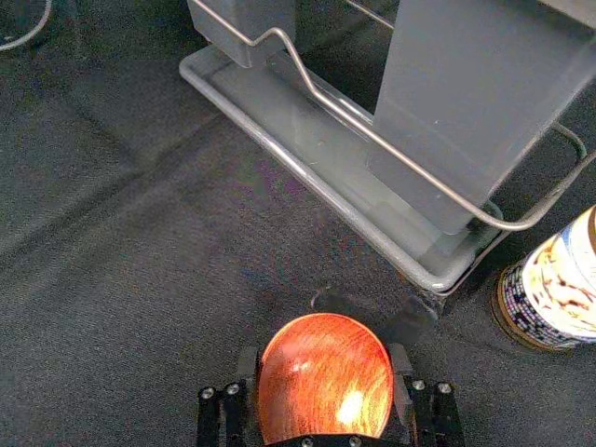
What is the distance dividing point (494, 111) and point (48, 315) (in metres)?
0.24

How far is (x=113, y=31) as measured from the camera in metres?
0.30

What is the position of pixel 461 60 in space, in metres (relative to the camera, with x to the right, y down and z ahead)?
(0.050, -0.050, 0.112)

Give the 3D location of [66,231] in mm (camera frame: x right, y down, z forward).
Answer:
(-143, 4, 226)

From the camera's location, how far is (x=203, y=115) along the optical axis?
261 mm

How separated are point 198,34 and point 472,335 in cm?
29.6

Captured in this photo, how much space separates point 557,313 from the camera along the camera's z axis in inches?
5.85

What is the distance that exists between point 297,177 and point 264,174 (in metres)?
0.02

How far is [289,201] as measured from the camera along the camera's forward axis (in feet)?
0.75

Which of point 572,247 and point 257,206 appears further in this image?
point 257,206

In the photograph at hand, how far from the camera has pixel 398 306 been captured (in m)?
0.20

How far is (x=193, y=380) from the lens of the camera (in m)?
0.19

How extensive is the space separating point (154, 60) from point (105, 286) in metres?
0.18

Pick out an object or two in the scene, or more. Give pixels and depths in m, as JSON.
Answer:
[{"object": "round spoon bowl", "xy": [325, 379], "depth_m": 0.155}]

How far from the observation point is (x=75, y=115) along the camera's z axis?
264mm

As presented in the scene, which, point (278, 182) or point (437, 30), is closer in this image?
point (437, 30)

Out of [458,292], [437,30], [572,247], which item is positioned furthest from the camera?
[458,292]

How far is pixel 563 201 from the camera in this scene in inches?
9.05
